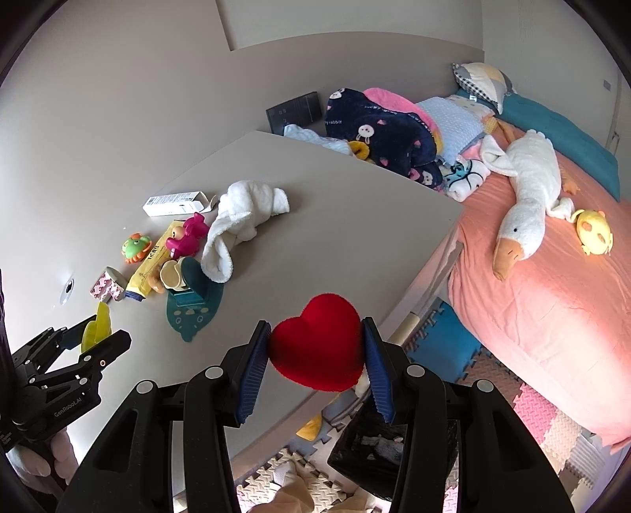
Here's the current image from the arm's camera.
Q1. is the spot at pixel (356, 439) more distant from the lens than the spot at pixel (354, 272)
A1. yes

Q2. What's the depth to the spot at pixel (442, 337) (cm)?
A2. 86.6

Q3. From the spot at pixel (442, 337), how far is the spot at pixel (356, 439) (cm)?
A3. 52.6

